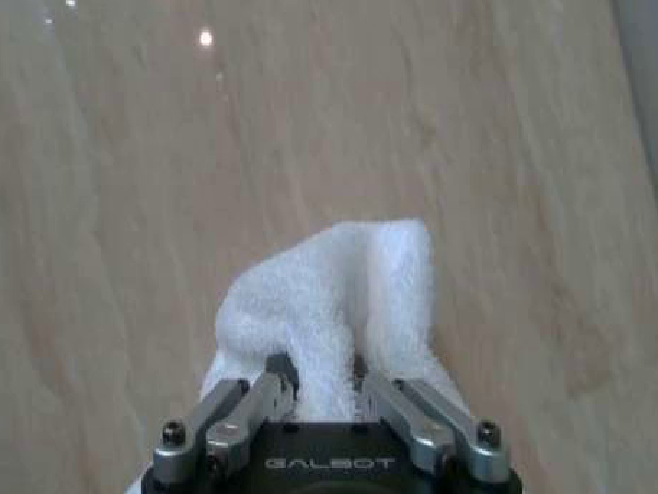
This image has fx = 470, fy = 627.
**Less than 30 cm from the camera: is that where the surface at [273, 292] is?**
yep

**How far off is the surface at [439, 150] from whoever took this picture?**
about 32.8 cm

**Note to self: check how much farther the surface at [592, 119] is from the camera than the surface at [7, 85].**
about 5.5 cm

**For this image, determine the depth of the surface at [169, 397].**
about 30.8 cm

